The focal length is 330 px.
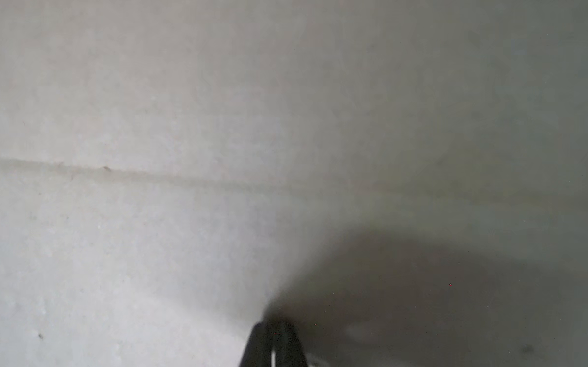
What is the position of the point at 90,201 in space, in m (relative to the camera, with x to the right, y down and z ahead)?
(-0.063, 0.005, 0.099)

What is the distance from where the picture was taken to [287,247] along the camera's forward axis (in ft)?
0.30

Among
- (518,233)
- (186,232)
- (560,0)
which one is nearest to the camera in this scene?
(560,0)

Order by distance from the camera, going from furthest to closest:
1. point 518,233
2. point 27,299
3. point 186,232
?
point 27,299 → point 186,232 → point 518,233

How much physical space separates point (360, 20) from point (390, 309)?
6.8 centimetres

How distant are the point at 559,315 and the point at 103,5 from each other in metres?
0.12

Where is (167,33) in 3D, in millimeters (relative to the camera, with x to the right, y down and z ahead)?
(-29, -32, 71)

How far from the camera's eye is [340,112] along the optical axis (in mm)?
72

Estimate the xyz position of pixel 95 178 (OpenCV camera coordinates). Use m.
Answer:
(-0.059, -0.002, 0.094)

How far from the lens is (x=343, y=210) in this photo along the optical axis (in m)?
0.08

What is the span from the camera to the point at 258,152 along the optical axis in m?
0.08

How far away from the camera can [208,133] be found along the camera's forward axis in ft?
0.27

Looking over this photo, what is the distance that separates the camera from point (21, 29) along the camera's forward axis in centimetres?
8.0

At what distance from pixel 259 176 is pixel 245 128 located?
0.01m

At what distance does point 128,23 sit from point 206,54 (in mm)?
20

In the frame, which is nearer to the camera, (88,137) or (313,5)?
(313,5)

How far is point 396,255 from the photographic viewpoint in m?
0.09

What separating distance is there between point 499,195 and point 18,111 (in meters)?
0.13

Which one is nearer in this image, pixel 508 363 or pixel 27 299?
pixel 508 363

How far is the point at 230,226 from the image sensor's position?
0.09 metres

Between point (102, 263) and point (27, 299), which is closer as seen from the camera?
point (102, 263)

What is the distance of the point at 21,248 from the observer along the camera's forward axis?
11.9 centimetres
